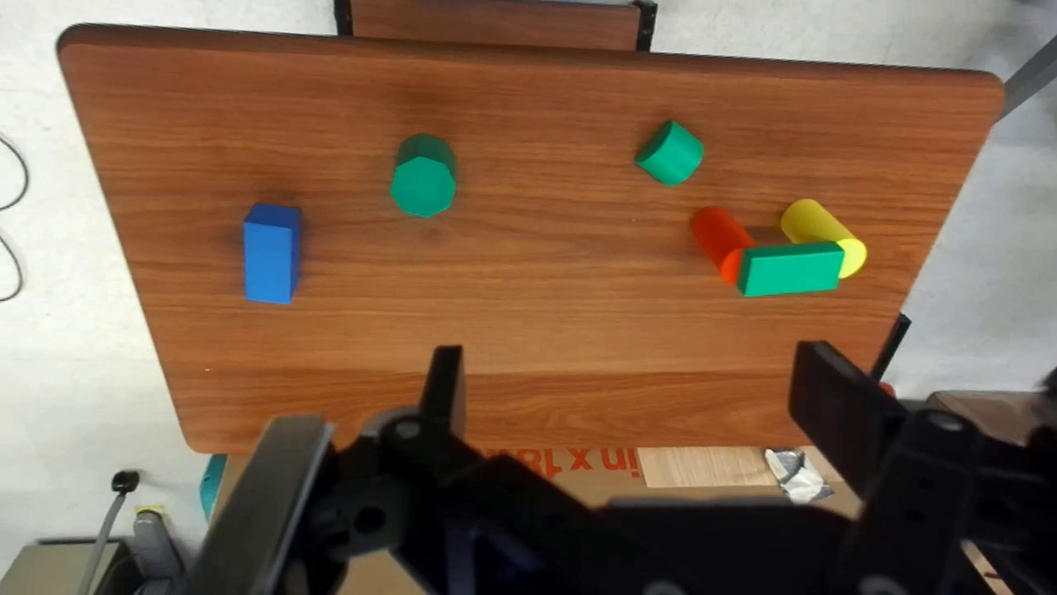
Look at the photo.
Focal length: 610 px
I'd like the distance from the camera to the wooden table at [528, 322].
Answer: about 0.481 meters
I'd like the distance from the camera to the blue block.
Answer: about 0.393 meters
I'd like the distance from the camera to the green cylinder.
Answer: about 0.366 meters
Would a 0.053 meters slot accommodate the green cylinder widthwise? Yes or no?
Answer: yes
How long do you think the blue block is?
Answer: about 0.065 meters
the blue block, width
Answer: about 0.034 meters
how long is the thing, the green cylinder
Answer: about 0.052 meters
